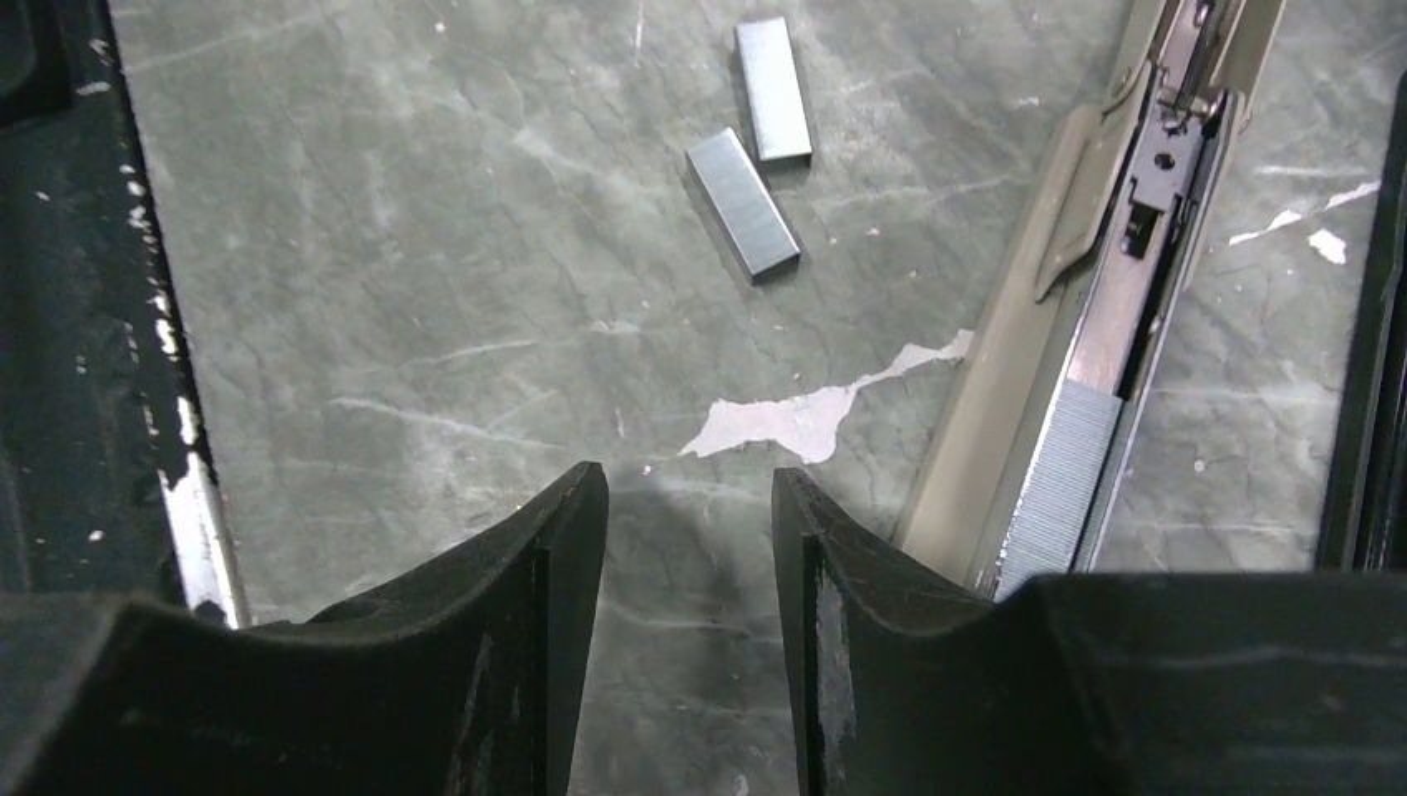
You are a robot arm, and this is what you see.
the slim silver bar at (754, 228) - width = 1.2 cm.
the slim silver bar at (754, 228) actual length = 3.4 cm.
